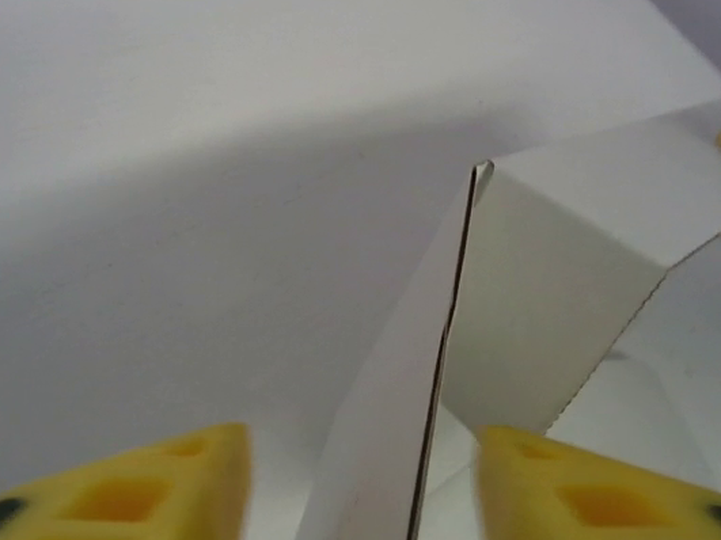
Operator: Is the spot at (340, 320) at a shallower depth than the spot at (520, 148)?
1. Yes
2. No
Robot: 1
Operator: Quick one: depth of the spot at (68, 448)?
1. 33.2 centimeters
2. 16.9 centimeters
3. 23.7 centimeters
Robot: 2
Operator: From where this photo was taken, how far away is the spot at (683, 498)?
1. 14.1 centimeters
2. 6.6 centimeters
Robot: 2
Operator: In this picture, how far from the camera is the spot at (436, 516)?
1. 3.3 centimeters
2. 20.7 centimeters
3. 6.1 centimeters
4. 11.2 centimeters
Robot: 2
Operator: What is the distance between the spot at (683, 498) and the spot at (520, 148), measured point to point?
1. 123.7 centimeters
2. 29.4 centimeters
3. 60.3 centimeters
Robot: 2
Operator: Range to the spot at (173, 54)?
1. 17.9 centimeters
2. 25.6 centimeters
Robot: 2
